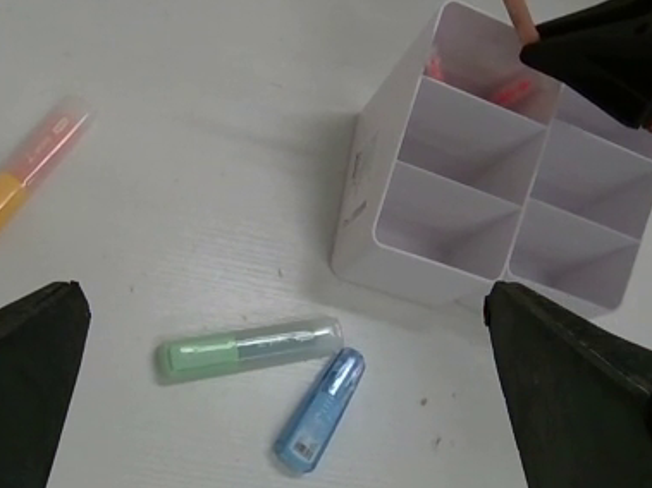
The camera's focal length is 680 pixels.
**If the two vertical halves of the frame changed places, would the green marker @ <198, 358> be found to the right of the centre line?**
Yes

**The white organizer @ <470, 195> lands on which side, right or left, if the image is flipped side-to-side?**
Left

